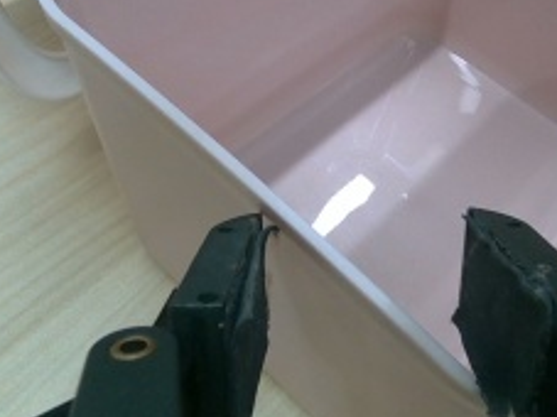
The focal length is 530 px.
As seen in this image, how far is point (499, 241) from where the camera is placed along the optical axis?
85 mm

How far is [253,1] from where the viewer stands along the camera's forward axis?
210 mm

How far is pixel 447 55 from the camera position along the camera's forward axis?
30.5cm

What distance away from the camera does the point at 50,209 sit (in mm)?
234

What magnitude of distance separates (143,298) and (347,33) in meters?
0.162

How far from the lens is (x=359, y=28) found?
0.276m

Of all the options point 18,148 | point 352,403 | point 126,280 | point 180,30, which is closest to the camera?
point 352,403

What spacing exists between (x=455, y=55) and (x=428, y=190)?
0.100 m

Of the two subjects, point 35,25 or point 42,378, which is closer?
point 42,378

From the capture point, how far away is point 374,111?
0.278 metres

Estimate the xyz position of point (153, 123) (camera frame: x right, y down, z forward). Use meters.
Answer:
(-0.025, -0.017, 0.112)

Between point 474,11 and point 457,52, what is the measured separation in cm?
2.7

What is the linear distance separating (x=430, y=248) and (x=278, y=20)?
12.1 cm

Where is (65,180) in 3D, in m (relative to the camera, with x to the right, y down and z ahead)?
(-0.093, -0.012, 0.242)

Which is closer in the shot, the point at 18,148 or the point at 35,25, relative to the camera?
the point at 18,148

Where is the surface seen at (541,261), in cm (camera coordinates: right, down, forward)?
(4.0, 0.8, 7.7)

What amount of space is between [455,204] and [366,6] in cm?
11.0

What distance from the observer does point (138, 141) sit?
0.438 ft

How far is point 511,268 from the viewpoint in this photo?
7.8 cm

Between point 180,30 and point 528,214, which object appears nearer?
point 180,30

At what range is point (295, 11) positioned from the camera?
9.10 inches

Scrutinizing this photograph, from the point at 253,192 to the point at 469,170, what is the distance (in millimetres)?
199

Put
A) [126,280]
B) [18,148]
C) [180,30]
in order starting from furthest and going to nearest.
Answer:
1. [18,148]
2. [126,280]
3. [180,30]
